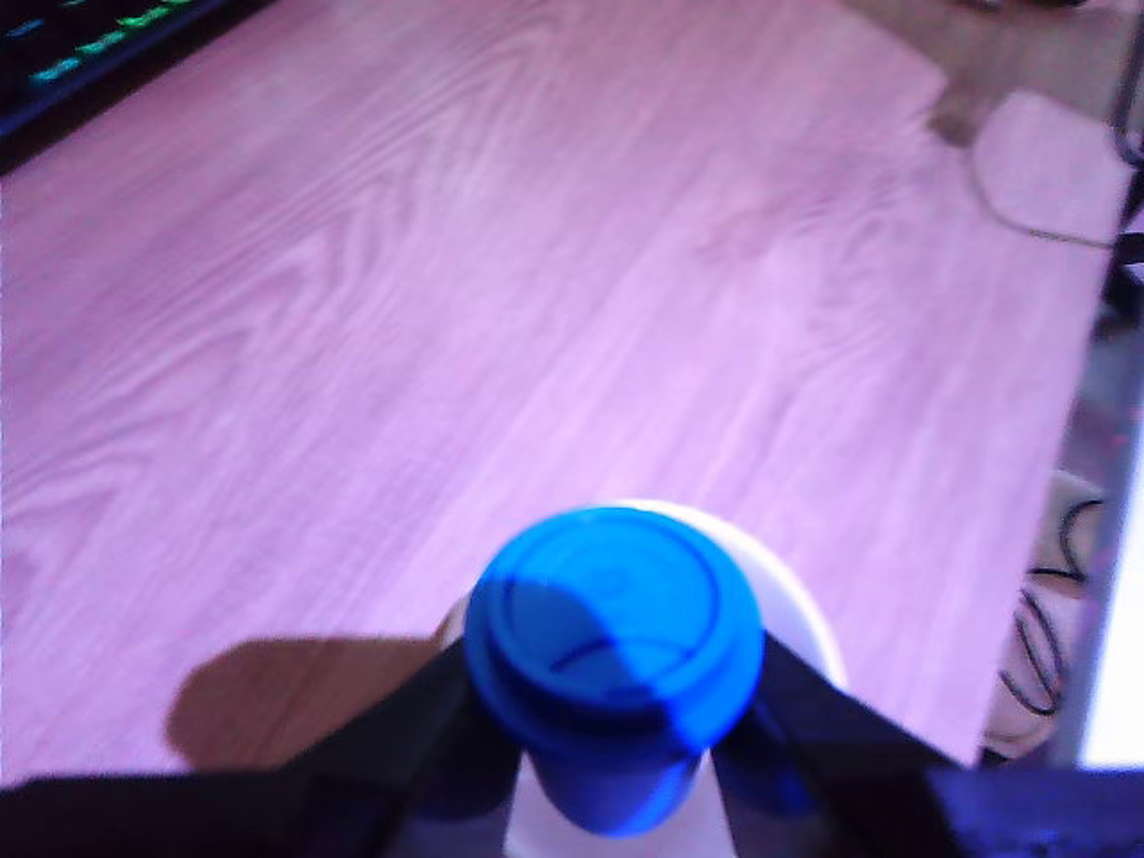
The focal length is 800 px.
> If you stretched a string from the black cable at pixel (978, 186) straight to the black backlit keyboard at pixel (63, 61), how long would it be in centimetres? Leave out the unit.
39.3
